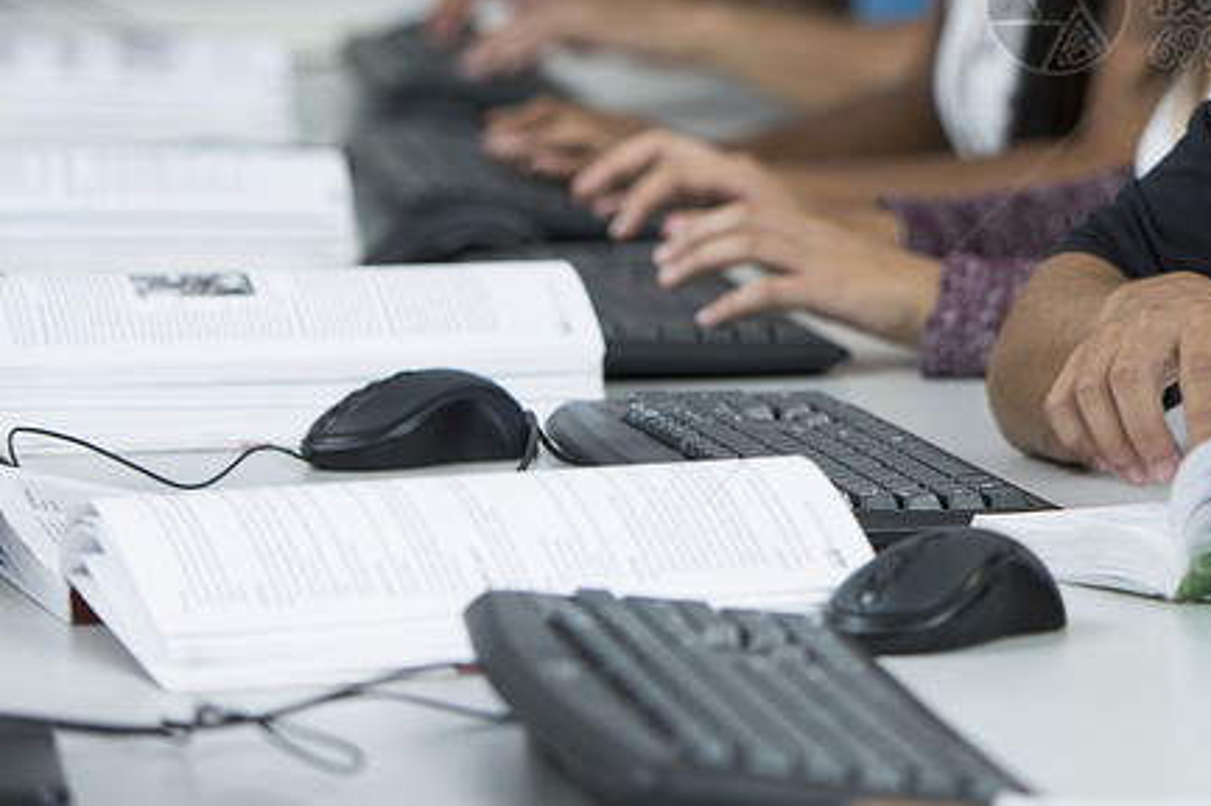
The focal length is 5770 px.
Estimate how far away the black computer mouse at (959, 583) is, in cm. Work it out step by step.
Edge pixels: (823, 615), (1051, 573)
Physical size ≈ 11.0 cm
Size in pixels = √((1051 - 823)² + (615 - 573)²) = 232 px
Depth = focal length · physical size / size in pixels = 5770 · 11.0 / 232 = 273.6 cm
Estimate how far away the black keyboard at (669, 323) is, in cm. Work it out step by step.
Edge pixels: (531, 252), (848, 357)
Physical size ≈ 19.3 cm
Size in pixels = √((848 - 531)² + (357 - 252)²) = 334 px
Depth = focal length · physical size / size in pixels = 5770 · 19.3 / 334 = 333.4 cm
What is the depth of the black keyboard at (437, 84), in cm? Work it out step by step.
Edge pixels: (346, 69), (548, 80)
Physical size ≈ 16.1 cm
Size in pixels = √((548 - 346)² + (80 - 69)²) = 202 px
Depth = focal length · physical size / size in pixels = 5770 · 16.1 / 202 = 459.9 cm
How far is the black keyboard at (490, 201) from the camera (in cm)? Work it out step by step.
Edge pixels: (365, 240), (604, 224)
Physical size ≈ 15.7 cm
Size in pixels = √((604 - 365)² + (240 - 224)²) = 240 px
Depth = focal length · physical size / size in pixels = 5770 · 15.7 / 240 = 377.5 cm
